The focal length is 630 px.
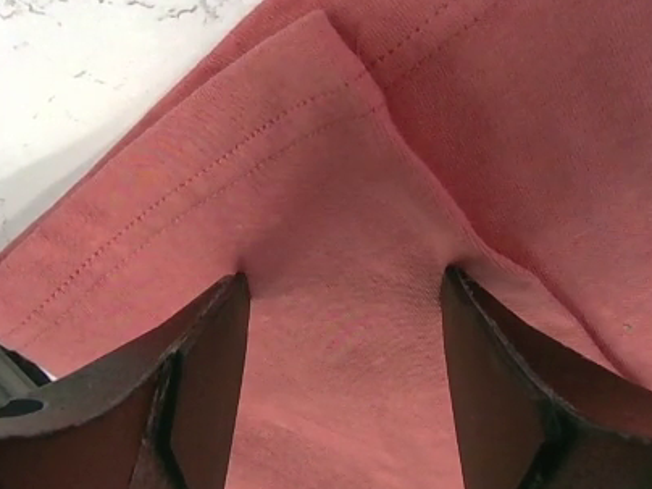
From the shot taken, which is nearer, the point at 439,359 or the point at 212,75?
the point at 212,75

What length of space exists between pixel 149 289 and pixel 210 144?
1.69 inches

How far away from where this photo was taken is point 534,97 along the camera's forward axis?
0.121m

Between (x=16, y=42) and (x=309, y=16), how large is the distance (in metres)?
0.067

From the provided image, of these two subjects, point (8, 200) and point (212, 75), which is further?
point (8, 200)

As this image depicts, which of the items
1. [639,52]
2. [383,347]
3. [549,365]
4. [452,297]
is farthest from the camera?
[383,347]

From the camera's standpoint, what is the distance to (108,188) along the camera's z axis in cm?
13.9

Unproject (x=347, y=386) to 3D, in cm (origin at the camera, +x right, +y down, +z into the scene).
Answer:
(0.6, 3.7, 16.7)

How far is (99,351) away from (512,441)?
11.4 cm

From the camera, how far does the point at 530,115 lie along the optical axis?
0.405ft

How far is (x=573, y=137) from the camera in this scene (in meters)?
0.125

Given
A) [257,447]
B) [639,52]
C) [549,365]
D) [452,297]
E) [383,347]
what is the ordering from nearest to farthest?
[549,365], [639,52], [452,297], [383,347], [257,447]

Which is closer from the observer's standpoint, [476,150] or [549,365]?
[549,365]

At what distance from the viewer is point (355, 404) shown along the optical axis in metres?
0.170

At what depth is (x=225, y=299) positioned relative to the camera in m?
0.129

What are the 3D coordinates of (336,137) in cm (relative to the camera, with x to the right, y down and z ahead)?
(0.2, -2.2, 12.7)

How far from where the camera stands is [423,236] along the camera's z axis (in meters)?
0.138

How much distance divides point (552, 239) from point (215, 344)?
0.075 metres

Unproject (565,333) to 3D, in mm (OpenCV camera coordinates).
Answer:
(56, 21, 148)

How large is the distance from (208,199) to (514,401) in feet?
0.258

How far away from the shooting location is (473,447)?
117 mm

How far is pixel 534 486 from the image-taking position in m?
0.079

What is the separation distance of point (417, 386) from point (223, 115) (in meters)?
0.085
